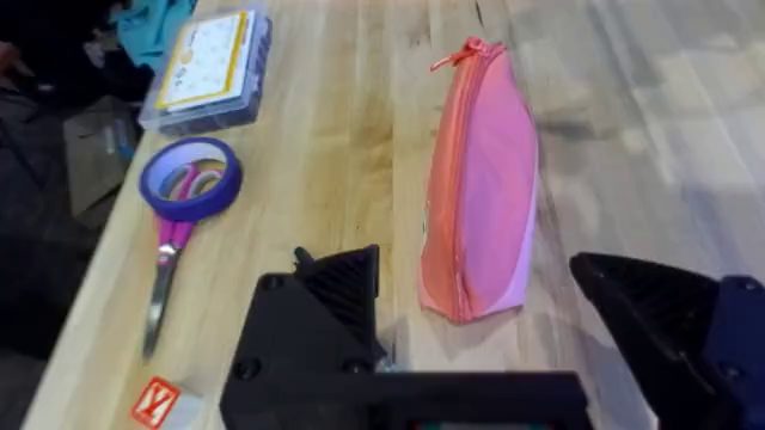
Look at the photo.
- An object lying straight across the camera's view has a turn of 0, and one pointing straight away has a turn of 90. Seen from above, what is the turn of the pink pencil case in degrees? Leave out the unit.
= 80
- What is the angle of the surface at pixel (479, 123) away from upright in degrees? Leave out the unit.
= 40
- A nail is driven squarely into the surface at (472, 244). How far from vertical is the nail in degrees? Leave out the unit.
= 66
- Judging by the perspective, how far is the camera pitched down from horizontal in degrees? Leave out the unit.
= 55
